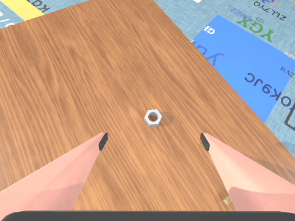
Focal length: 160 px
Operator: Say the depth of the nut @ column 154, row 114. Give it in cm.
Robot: 20.9 cm
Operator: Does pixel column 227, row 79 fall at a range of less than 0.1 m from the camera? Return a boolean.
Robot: False
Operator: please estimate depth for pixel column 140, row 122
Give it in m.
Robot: 0.210 m
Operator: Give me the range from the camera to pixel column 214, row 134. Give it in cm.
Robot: 20.6 cm
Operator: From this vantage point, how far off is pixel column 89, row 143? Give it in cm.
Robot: 11.6 cm
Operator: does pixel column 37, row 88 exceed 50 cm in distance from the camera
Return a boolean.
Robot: False
